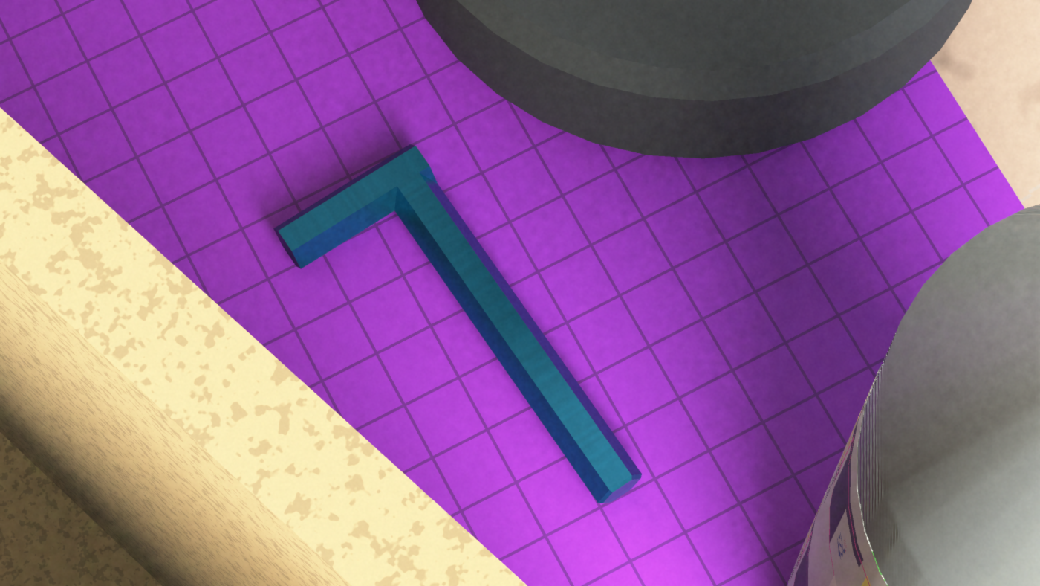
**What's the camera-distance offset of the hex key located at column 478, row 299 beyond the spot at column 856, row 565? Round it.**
My estimate is 5 inches.

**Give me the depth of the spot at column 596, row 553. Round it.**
Depth: 17 inches.

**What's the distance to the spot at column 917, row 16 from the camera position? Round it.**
Roughly 17 inches from the viewpoint.

